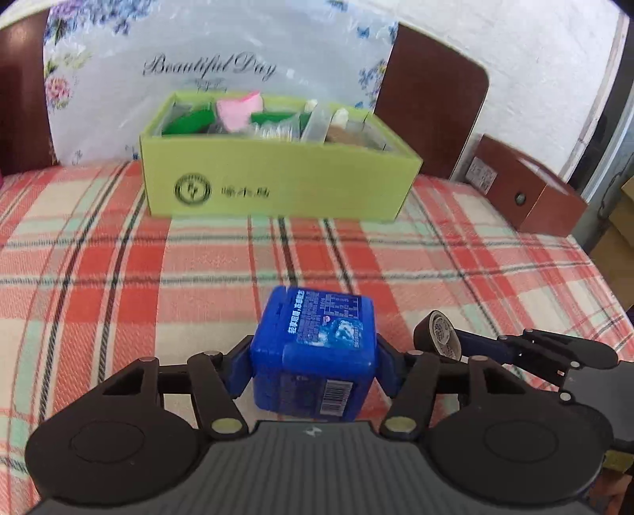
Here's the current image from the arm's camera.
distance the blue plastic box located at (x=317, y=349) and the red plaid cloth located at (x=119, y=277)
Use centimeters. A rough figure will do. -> About 19 cm.
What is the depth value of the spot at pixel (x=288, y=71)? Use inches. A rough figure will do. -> It's 13 in away.
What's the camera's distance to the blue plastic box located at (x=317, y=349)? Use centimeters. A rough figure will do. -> It's about 12 cm away.
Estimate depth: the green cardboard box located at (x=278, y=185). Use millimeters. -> It's roughly 275 mm from the lens.
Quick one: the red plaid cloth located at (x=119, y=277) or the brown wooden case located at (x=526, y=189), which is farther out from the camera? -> the brown wooden case
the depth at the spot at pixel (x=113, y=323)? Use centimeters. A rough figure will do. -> 18 cm from the camera.
